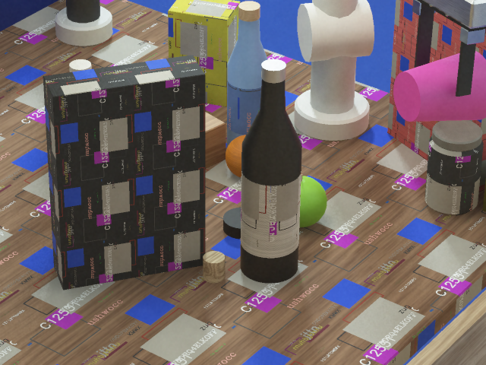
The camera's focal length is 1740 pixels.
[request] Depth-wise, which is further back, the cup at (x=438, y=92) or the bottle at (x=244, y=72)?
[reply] The bottle
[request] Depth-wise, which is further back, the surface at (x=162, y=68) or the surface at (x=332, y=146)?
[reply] The surface at (x=332, y=146)
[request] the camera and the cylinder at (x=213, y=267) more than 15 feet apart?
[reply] No
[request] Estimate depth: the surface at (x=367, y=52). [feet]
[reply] 8.2 feet
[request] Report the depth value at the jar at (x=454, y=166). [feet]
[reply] 7.7 feet
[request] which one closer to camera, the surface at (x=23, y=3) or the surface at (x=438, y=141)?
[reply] The surface at (x=438, y=141)
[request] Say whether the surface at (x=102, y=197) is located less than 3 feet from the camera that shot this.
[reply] No
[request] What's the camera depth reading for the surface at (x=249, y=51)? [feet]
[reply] 8.0 feet
